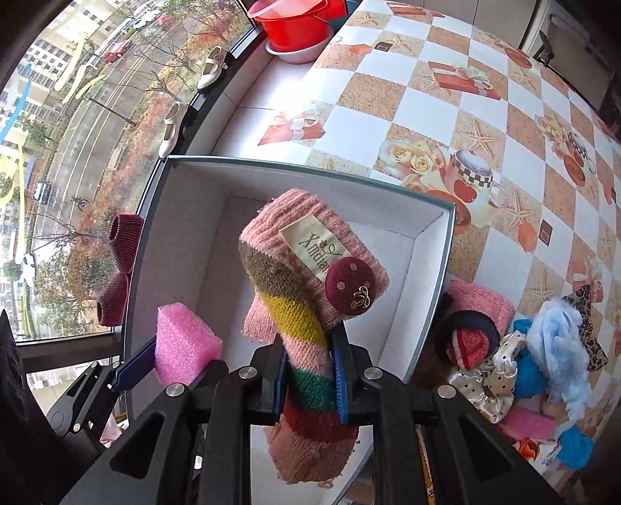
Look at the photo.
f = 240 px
the spot at pixel x=111, y=313 camera range - 684 mm
range the spot at pixel x=111, y=313 to the spot at pixel x=415, y=309 - 1036 mm
more distant: the spot at pixel x=474, y=141 or the spot at pixel x=446, y=319 - The spot at pixel x=474, y=141
the spot at pixel x=435, y=340 vs the spot at pixel x=415, y=309 nearer camera - The spot at pixel x=415, y=309
